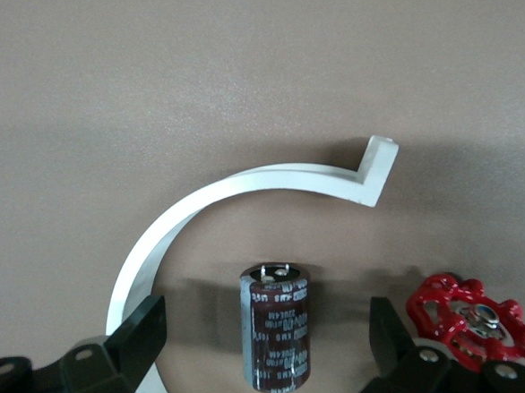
**Left/right offset of the dark-red electrolytic capacitor at pixel (275, 324) with respect to the end effector?**
0.005 m to the right

**How far away does the dark-red electrolytic capacitor at pixel (275, 324) sit from the point where this was shot?**
0.138 m

